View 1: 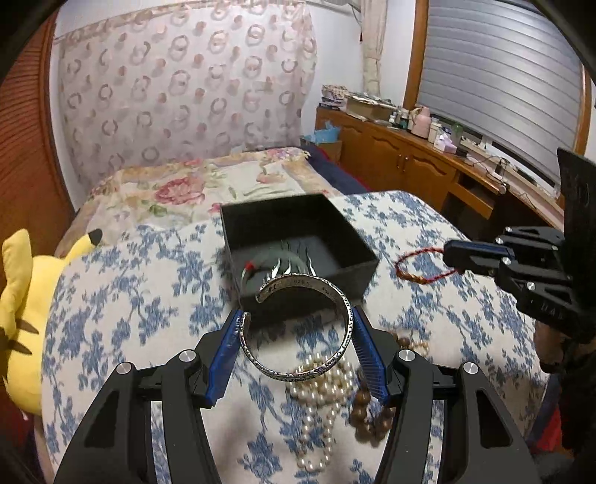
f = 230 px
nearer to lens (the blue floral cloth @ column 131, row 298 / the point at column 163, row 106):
The blue floral cloth @ column 131, row 298.
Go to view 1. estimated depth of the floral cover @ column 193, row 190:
95 cm.
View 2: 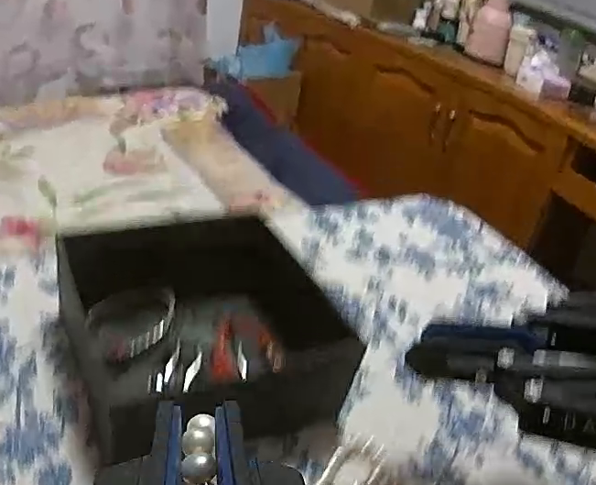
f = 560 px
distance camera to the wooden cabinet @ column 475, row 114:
151 cm.
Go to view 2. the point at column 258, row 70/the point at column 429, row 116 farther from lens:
The point at column 258, row 70.
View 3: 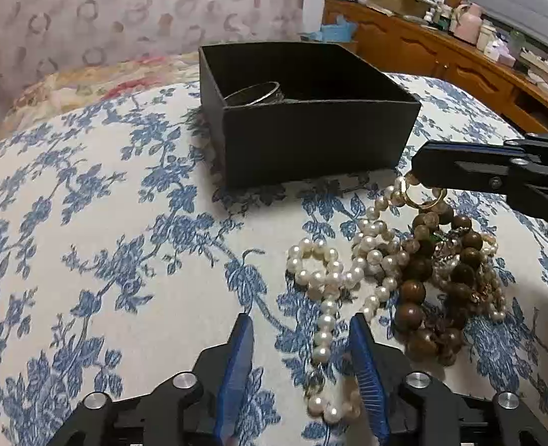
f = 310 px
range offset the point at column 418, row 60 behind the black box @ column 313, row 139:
115 cm.
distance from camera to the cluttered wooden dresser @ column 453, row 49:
112 cm.
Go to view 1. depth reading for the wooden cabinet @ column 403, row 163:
134 cm.
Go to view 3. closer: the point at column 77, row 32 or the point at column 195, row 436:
The point at column 195, row 436.
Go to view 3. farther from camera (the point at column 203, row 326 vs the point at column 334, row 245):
The point at column 334, row 245.
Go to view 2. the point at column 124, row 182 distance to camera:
107 cm.
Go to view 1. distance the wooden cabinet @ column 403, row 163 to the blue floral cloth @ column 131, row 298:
158 cm.
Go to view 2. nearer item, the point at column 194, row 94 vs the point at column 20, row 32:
The point at column 194, row 94.
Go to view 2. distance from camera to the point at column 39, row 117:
125 cm.
